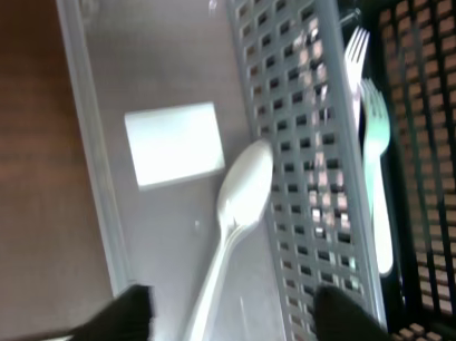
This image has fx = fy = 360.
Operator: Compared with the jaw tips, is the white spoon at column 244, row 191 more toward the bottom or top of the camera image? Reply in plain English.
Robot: The white spoon at column 244, row 191 is nearer the top of the camera image than the jaw tips.
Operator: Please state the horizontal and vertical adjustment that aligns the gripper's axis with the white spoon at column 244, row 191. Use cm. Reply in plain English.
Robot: To line the gripper up with the white spoon at column 244, row 191 in its own frame, it should move 1.1 cm right and 4.4 cm down.
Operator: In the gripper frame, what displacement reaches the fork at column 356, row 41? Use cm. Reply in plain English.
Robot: The hand-frame displacement from the fingertips to the fork at column 356, row 41 is 10.1 cm right, 4.3 cm up and 23.2 cm forward.
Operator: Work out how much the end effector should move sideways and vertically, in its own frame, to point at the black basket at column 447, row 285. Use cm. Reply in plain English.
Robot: The sideways and vertical offset from the gripper's axis to the black basket at column 447, row 285 is 16.9 cm right and 12.5 cm down.
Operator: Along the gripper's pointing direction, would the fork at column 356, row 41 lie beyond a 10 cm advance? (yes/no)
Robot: Yes
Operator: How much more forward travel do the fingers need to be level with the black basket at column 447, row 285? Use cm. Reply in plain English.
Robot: The black basket at column 447, row 285 lies ahead of the gripper tips, along the gripper axis, by 14.1 cm.
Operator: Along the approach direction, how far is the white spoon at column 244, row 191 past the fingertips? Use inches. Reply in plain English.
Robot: The along-axis distance from the fingertips to the white spoon at column 244, row 191 works out to 5.7 in.
